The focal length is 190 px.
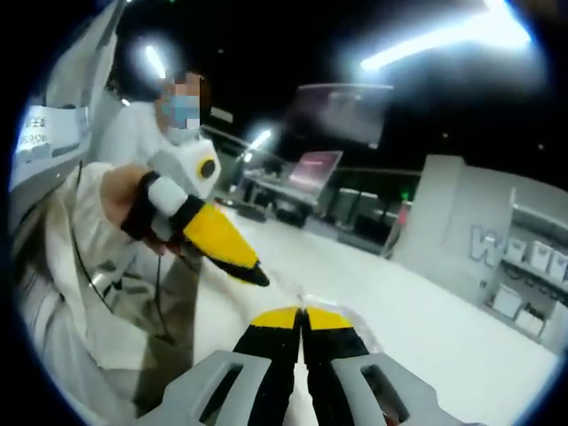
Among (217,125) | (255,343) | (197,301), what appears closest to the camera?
(255,343)

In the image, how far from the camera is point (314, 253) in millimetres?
482

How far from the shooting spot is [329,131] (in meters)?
0.779

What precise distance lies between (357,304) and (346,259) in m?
0.324

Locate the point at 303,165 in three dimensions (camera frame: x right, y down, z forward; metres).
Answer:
(0.046, -0.286, 0.950)

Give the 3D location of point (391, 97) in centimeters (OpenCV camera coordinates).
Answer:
(42.1, -53.9, 61.4)

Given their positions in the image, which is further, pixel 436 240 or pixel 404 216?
pixel 404 216

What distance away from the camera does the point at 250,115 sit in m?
3.519

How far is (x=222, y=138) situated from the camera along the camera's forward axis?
3.576 meters

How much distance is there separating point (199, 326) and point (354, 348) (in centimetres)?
10.2

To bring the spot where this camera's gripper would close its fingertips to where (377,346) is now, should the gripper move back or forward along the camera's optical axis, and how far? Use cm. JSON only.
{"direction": "forward", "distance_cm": 2.4}

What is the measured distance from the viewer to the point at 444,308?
0.389 meters

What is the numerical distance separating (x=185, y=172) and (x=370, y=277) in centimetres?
47.5

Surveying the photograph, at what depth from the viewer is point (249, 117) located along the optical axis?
11.594 feet

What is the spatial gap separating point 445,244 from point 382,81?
2.386 m

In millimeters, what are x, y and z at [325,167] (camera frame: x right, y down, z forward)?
(129, -230, 784)

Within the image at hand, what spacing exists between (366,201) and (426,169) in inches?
53.77

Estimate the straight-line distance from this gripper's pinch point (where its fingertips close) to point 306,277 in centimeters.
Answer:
16.4

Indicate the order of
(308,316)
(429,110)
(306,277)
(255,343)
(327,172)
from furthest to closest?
1. (429,110)
2. (327,172)
3. (306,277)
4. (308,316)
5. (255,343)

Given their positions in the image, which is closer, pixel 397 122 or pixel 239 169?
pixel 397 122

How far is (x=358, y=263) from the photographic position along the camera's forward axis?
0.592 meters

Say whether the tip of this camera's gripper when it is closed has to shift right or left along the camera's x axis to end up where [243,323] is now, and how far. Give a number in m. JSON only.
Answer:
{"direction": "left", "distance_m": 0.051}

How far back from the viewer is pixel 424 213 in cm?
237.0

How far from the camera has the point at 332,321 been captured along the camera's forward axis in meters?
0.089

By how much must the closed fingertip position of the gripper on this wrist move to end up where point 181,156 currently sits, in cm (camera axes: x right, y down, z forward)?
(-12.3, -11.8, 2.6)

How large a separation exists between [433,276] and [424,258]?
0.299m

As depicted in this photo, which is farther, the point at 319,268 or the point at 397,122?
the point at 397,122
